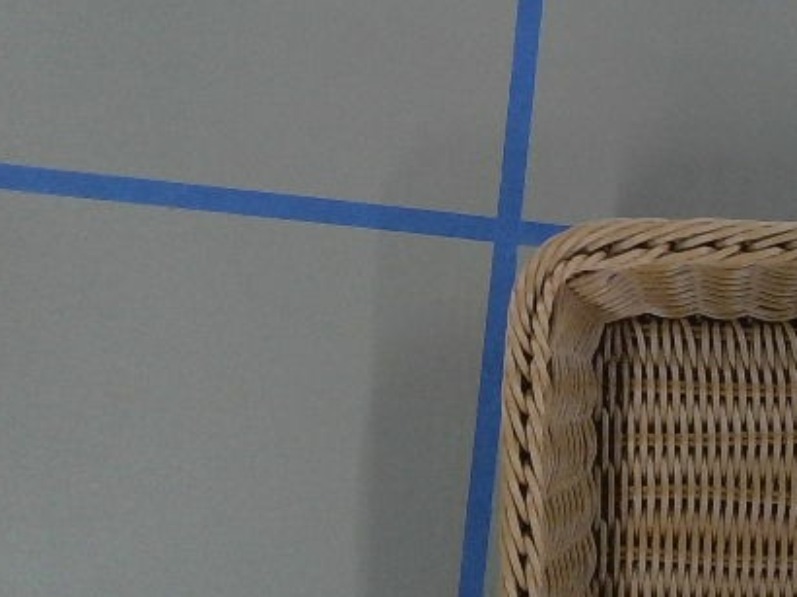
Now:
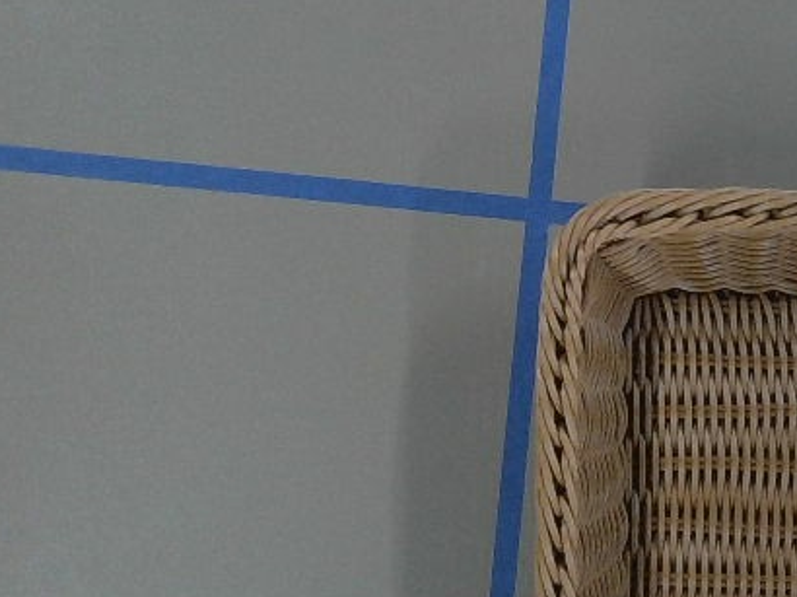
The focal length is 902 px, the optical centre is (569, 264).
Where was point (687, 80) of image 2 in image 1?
[661, 97]
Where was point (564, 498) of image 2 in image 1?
[529, 536]
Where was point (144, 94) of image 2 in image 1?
[96, 106]
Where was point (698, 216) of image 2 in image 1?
[670, 248]
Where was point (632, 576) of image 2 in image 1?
out of view
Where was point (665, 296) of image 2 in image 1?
[636, 322]
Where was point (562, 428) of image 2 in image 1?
[527, 465]
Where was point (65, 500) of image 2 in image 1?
[15, 528]
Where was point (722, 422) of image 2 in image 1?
[692, 451]
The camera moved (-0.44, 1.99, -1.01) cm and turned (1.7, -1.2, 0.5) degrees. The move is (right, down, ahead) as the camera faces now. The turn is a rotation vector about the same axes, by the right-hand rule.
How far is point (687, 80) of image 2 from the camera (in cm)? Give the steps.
Same point in image 1: (661, 97)
Lens distortion: small
With the camera's turn undone = (661, 97) rotated by (-1.7, 1.2, -0.5) degrees = (678, 123)
Parallax in y = 123 − 80 = 43 px
Pixels from centre = 123 − 264 = -141 px
Depth = (focal length × move down − pixels from centre × move ahead) ÷ parallax = (902 × 1.99 − (-141) × (-1.01)) ÷ 43 = (1794.98 − 142.41) ÷ 43 = 1652.57 ÷ 43 = 38.4 cm
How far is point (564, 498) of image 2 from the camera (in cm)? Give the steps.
Same point in image 1: (529, 536)
Lens distortion: small
With the camera's turn undone = (529, 536) rotated by (-1.7, 1.2, -0.5) degrees = (550, 566)
Parallax in y = 566 − 498 = 68 px
Pixels from centre = 566 − 264 = 302 px
Depth = (focal length × move down − pixels from centre × move ahead) ÷ parallax = (902 × 1.99 − 302 × (-1.01)) ÷ 68 = (1794.98 − (-305.02)) ÷ 68 = 2100 ÷ 68 = 30.9 cm
